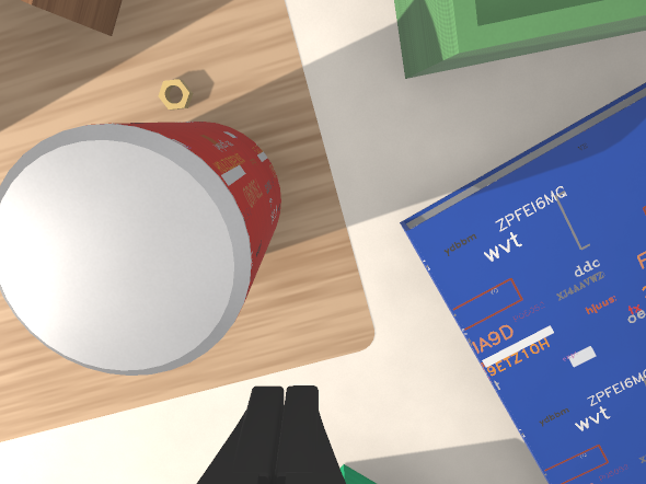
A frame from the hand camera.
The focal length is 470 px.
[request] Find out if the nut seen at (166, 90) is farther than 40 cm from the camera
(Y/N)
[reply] N.
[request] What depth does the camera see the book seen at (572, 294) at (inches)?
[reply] 9.0 in.
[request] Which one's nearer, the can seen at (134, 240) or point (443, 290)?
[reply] The can seen at (134, 240).
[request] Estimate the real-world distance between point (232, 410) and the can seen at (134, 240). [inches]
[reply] 6.6 in.
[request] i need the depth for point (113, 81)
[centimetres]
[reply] 22.1 cm.
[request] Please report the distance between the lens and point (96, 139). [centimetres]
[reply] 12.1 cm.
